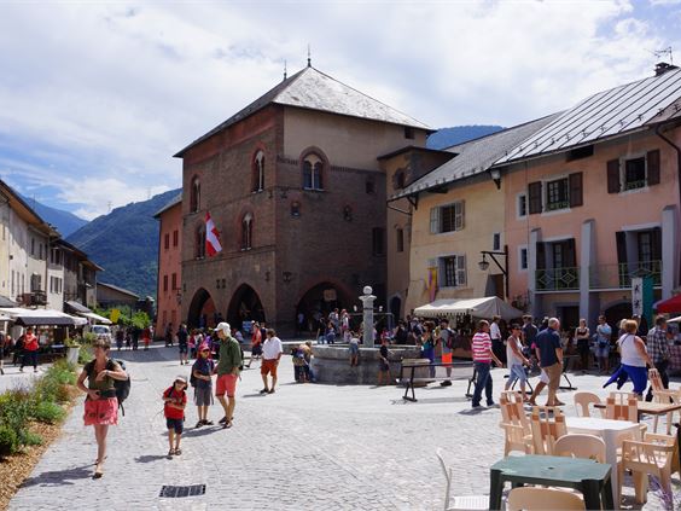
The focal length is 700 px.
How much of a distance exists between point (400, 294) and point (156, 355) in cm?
1441

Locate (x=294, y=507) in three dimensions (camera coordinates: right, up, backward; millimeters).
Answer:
(-454, -2466, -6801)

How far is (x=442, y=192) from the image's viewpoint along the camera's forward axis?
115 feet

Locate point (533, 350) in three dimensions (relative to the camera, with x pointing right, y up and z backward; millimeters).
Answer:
(5354, -2652, -19402)

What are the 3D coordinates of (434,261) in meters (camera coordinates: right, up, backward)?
(4.73, -0.30, -35.26)

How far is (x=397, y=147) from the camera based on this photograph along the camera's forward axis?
147 ft

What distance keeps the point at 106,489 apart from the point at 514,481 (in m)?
4.67

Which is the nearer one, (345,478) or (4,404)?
(345,478)

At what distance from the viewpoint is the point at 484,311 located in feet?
88.3

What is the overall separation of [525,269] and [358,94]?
21572 mm

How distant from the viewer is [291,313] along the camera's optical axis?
129 ft

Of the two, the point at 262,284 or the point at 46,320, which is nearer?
the point at 46,320

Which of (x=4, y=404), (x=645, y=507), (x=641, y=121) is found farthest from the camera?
(x=641, y=121)

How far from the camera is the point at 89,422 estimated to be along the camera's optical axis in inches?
336

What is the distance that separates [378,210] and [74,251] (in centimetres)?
2991

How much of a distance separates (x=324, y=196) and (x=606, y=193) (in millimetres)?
18903

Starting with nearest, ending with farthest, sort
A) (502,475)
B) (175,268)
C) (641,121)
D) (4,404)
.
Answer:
(502,475), (4,404), (641,121), (175,268)

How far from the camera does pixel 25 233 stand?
40.7 meters

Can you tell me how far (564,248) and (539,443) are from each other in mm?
22736

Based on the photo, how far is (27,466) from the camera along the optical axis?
28.8ft

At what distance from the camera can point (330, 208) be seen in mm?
41621

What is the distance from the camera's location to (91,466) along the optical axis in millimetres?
8827

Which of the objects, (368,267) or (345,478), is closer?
(345,478)
